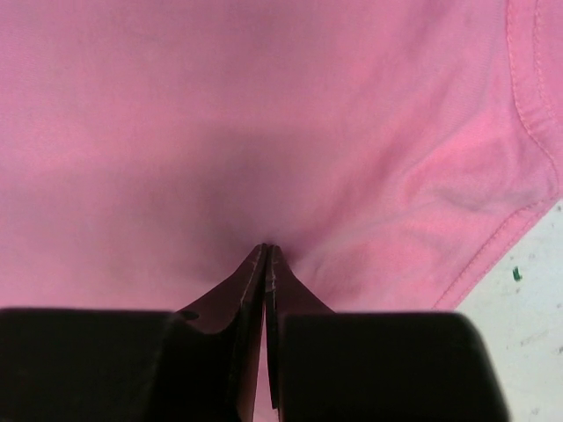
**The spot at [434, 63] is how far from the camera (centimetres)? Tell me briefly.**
11.7cm or so.

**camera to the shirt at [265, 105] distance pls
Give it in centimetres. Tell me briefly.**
About 12.3cm.

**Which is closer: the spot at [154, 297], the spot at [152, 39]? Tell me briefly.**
The spot at [152, 39], it seems.

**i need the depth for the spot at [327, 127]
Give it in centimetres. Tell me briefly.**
Maybe 12.8cm.

